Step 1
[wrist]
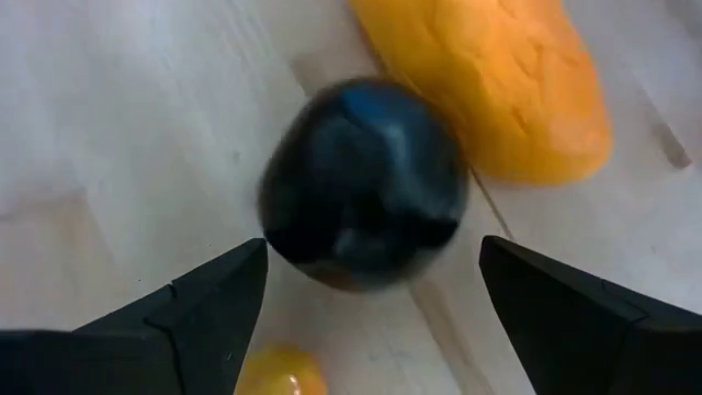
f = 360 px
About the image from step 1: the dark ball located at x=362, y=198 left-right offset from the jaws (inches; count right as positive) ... -0.3
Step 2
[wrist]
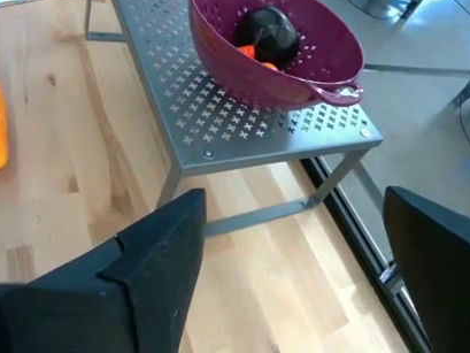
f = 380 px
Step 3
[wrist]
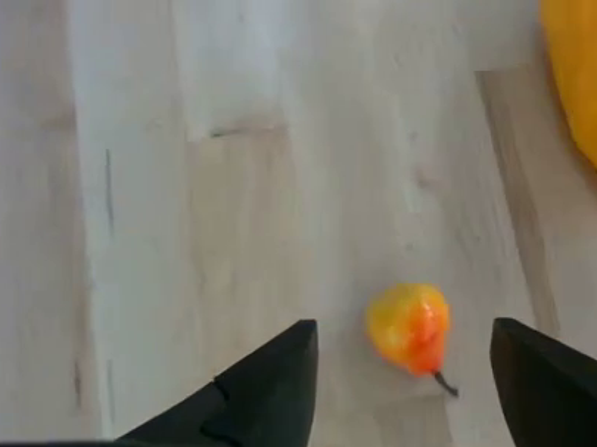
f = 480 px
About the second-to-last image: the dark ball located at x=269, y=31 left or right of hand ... left
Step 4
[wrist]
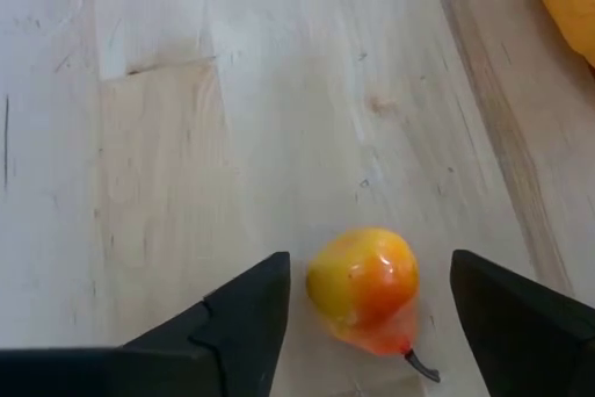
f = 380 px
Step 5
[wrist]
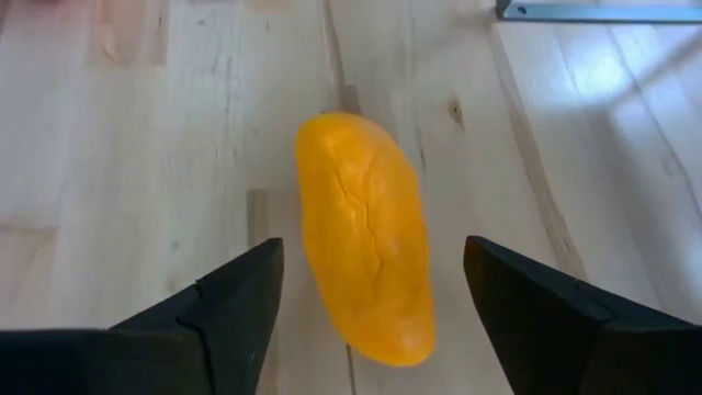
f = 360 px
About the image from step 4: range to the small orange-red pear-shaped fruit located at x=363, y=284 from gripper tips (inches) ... 0.7
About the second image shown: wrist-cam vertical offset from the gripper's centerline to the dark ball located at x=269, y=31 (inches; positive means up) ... 1.3
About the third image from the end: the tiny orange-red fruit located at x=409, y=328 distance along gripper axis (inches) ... 2.2
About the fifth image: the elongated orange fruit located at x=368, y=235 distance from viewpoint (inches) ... 5.4
